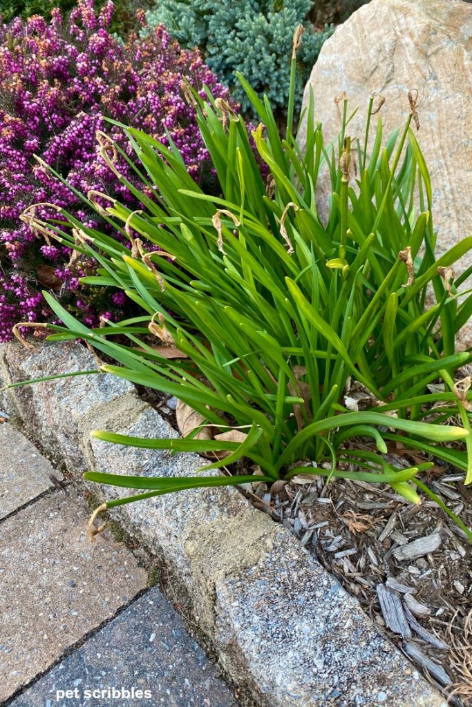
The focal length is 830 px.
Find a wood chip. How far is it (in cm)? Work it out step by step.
Position in the image: (392, 612)
Edges: (379, 584), (406, 638)
Span in the image = √((406 - 379)² + (638 - 584)²) = 60 px
True span ≈ 4.5 cm
Distance from the camera = focal length × true span / span in the image = 830 × 4.5 / 60 = 62.2 cm
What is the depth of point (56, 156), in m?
0.91
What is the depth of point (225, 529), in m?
0.65
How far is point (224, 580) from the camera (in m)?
0.61
